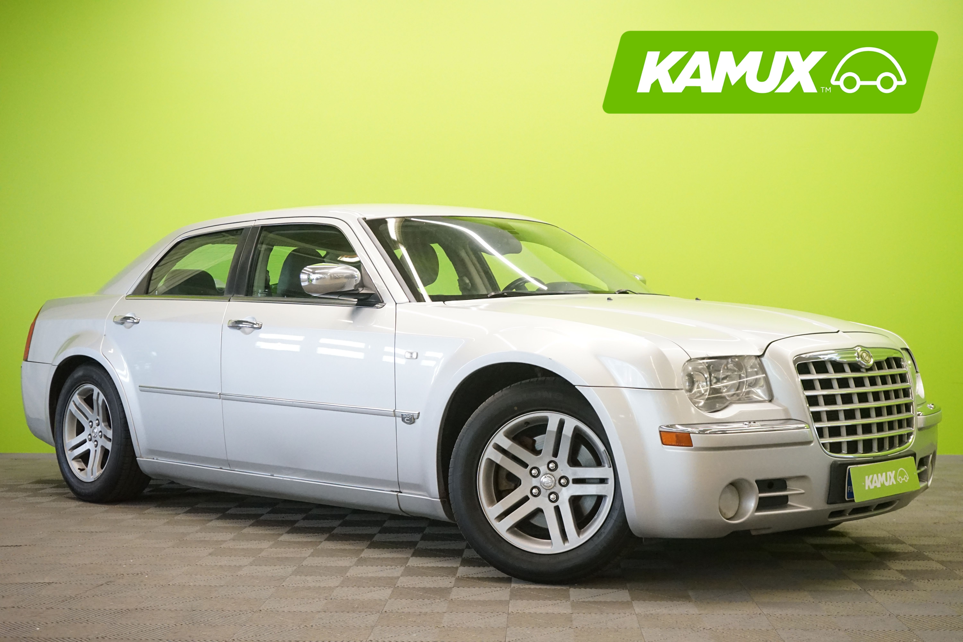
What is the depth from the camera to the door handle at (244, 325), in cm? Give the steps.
Edge pixels: (227, 324), (262, 324)
Actual size parallel to the image plane ≈ 15.0 cm
Apparent size = 262 - 227 = 35 px
Focal length ≈ 1340 px
Distance from the camera = focal length × actual size / apparent size = 1340 × 15.0 / 35 = 574.3 cm
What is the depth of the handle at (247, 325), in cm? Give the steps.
Edge pixels: (227, 324), (262, 324)
Actual size parallel to the image plane ≈ 15.2 cm
Apparent size = 262 - 227 = 35 px
Distance from the camera = focal length × actual size / apparent size = 1340 × 15.2 / 35 = 581.9 cm
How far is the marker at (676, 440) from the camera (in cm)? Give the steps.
Edge pixels: (660, 437), (691, 440)
Actual size parallel to the image plane ≈ 9.9 cm
Apparent size = √((691 - 660)² + (440 - 437)²) = 31 px
Distance from the camera = focal length × actual size / apparent size = 1340 × 9.9 / 31 = 427.9 cm
